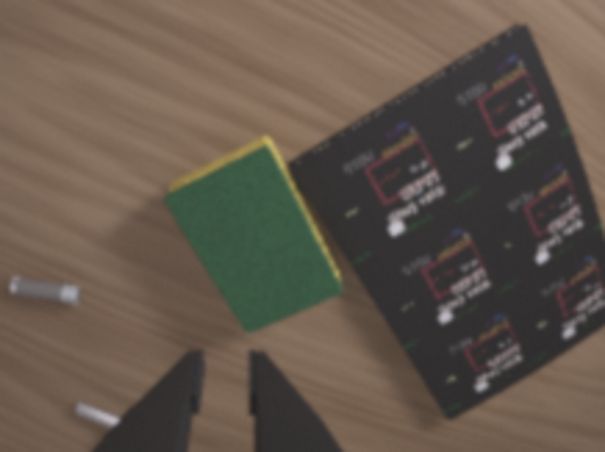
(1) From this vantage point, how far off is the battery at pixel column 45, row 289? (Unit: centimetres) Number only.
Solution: 28
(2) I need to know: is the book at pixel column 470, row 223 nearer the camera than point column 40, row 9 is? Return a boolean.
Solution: false
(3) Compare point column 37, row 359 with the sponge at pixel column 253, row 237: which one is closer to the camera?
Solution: sponge at pixel column 253, row 237
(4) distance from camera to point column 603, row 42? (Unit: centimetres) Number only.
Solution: 26
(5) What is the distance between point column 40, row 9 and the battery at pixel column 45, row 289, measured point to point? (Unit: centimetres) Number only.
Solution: 16
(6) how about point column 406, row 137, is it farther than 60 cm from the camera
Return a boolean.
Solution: false
